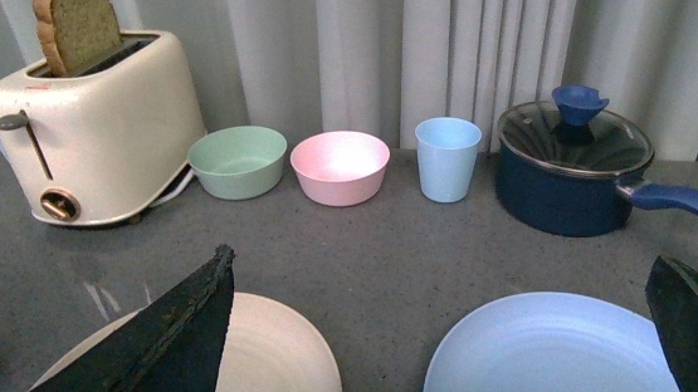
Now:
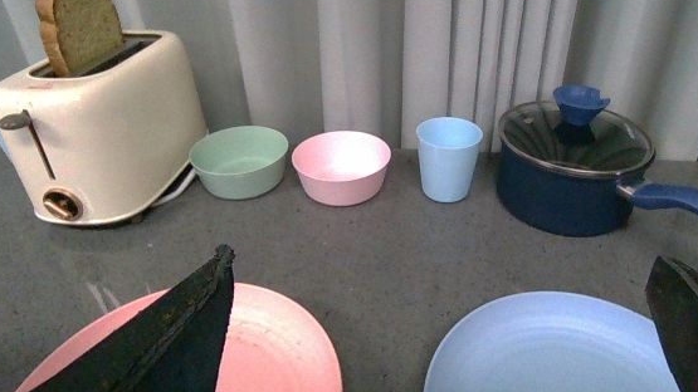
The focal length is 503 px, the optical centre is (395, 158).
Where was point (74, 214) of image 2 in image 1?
[72, 214]
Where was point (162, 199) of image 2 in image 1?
[160, 199]
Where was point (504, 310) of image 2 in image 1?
[504, 311]
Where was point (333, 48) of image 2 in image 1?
[332, 48]
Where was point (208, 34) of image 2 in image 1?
[206, 34]
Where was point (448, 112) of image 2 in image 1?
[447, 112]
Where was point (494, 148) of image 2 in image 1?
[493, 149]
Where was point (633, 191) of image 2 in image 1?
[632, 191]
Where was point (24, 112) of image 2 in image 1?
[22, 112]
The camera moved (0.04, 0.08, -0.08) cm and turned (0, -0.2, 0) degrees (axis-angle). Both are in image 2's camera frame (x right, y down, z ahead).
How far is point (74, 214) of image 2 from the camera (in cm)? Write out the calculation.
Match in image 1: (72, 214)
Lens distortion: small
Without the rotation = (72, 214) rotated by (0, 0.2, 0) degrees = (74, 214)
Disparity in x = 74 − 74 = 0 px, too small to triangulate
Estimated depth ≈ 51.4 cm
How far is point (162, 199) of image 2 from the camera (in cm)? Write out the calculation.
Match in image 1: (160, 199)
Lens distortion: small
Without the rotation = (160, 199) rotated by (0, 0.2, 0) degrees = (162, 199)
Disparity in x = 162 − 162 = 0 px, too small to triangulate
Estimated depth ≈ 58.4 cm
